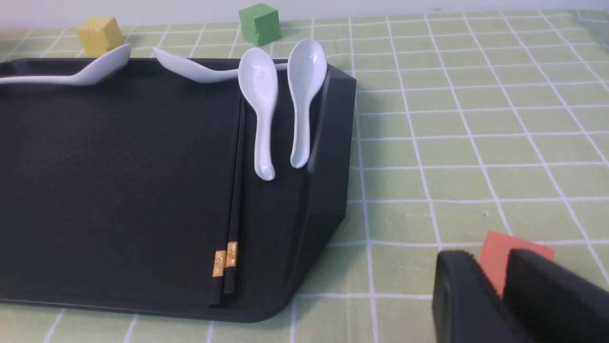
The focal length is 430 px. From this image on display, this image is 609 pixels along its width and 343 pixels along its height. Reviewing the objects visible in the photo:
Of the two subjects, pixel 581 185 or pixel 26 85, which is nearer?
pixel 581 185

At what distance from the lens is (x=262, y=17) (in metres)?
0.495

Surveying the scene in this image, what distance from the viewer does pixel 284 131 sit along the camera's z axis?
380 mm

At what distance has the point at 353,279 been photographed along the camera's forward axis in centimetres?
26.9

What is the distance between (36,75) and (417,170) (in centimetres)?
41.9

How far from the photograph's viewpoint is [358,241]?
0.953ft

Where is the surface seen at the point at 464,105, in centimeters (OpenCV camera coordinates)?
(13.8, -6.7, 39.7)

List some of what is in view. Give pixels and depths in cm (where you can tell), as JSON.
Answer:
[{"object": "orange block", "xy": [504, 252]}, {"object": "tray", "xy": [119, 167], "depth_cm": 35.8}, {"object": "white spoon", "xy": [261, 105], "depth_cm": 39.0}]

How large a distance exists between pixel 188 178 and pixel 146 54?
0.812 ft

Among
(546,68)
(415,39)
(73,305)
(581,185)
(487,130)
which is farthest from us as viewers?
(415,39)

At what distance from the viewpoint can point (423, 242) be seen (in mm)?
286

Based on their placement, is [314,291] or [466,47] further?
[466,47]

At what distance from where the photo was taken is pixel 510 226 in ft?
0.958

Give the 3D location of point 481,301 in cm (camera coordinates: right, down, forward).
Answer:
(3.3, 2.4, 8.4)

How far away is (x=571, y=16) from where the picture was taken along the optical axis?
20.31 inches

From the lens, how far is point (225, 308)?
0.842 feet

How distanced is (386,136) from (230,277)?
0.181 meters

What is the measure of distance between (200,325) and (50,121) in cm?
28.2
